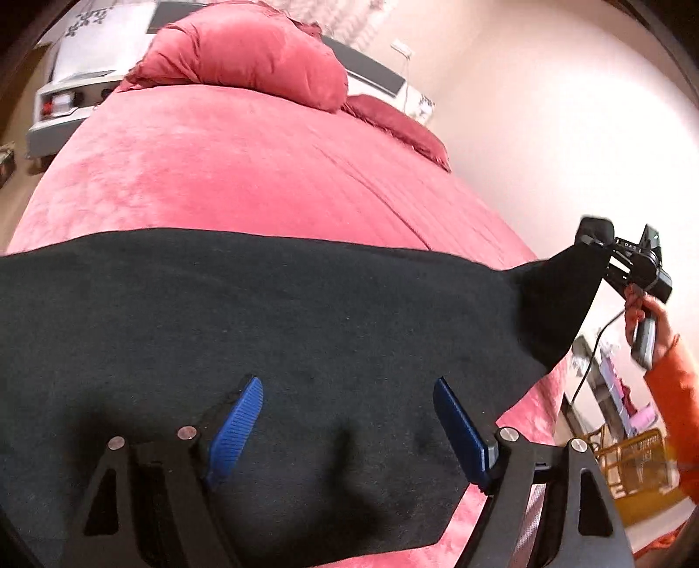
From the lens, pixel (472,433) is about 7 cm away.
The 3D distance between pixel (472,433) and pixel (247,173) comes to 35 cm.
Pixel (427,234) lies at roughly 44 cm from the camera.
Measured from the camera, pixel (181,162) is 26 cm away.
